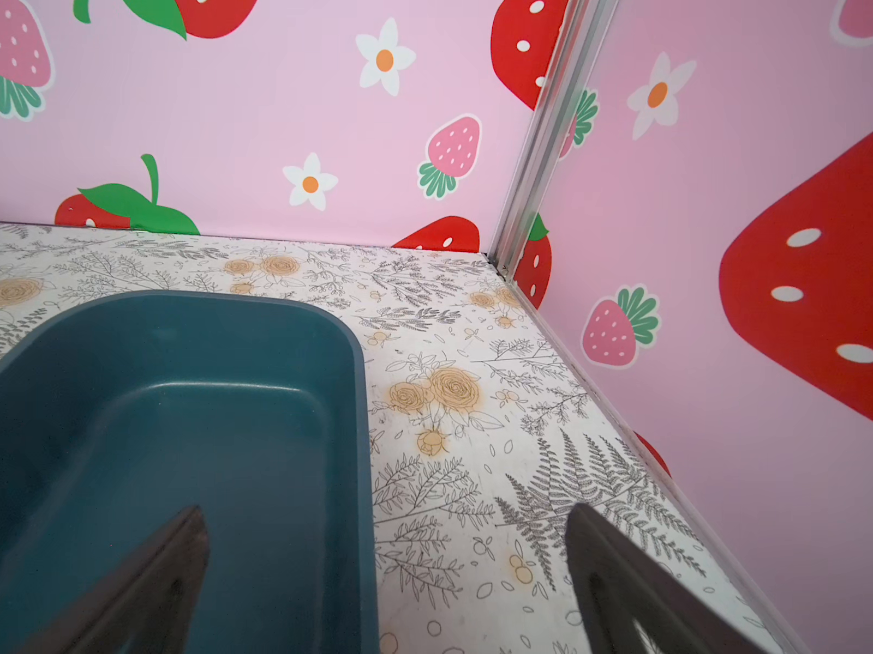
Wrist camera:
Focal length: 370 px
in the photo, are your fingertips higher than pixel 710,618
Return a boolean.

True

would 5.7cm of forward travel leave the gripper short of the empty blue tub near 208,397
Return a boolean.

True

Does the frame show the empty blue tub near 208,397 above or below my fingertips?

Above

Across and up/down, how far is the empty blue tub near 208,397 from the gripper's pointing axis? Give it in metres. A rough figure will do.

left by 0.11, down by 0.06

